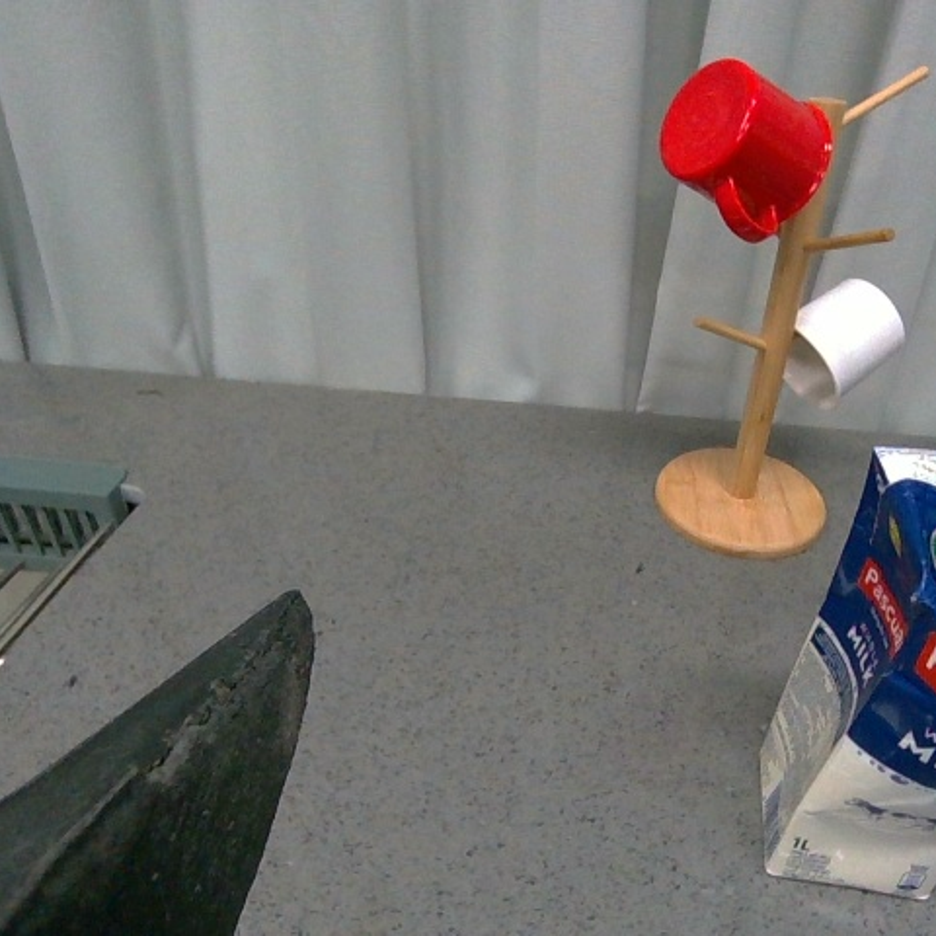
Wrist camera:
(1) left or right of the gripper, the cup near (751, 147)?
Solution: Looks like right.
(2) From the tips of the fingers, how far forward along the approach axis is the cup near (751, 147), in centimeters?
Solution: Roughly 35.2cm.
